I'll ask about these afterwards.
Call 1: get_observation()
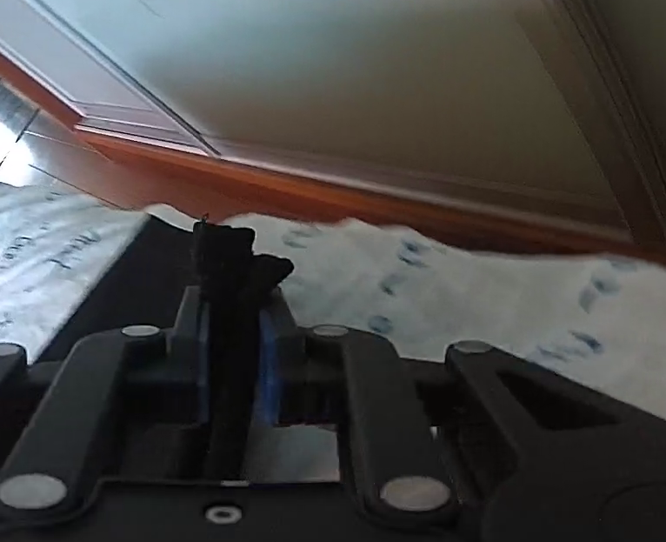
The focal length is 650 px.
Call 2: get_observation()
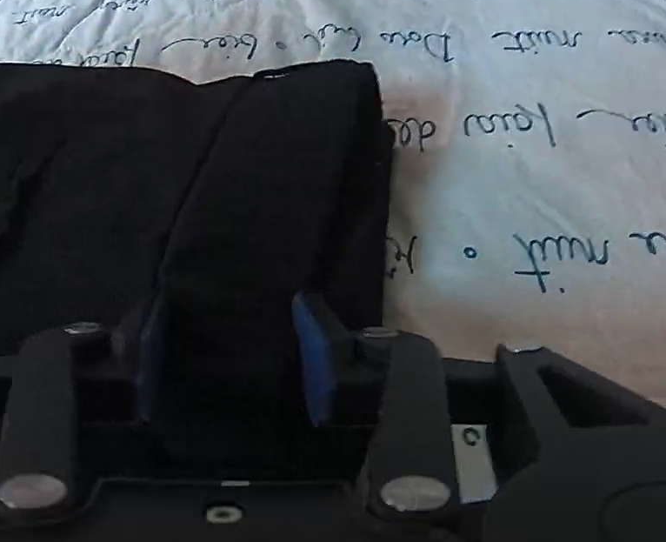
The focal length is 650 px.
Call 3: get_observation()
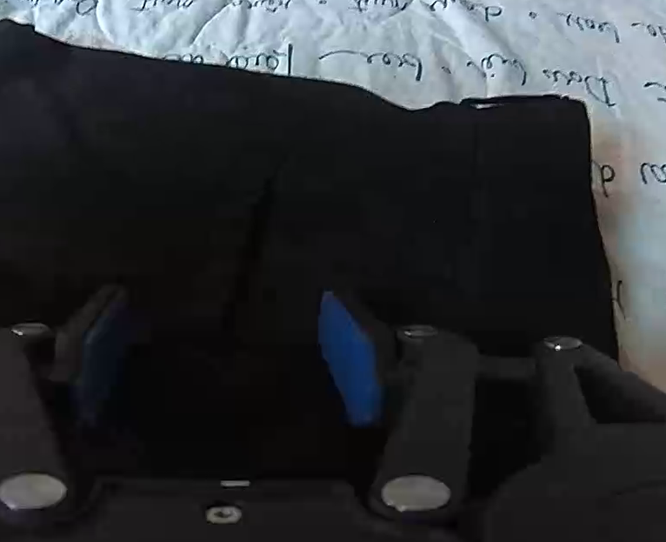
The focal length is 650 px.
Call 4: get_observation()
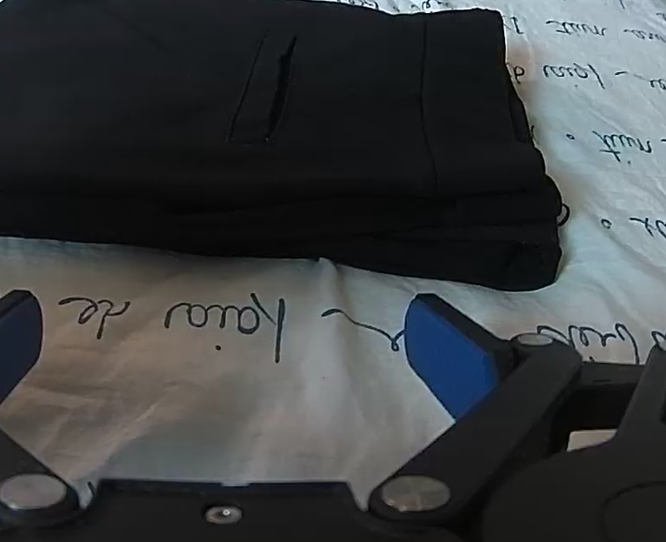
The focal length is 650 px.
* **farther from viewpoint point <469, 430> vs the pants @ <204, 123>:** the pants @ <204, 123>
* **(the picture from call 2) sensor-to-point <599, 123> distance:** 244 millimetres
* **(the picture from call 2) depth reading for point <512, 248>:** 207 millimetres
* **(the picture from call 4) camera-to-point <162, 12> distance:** 314 millimetres
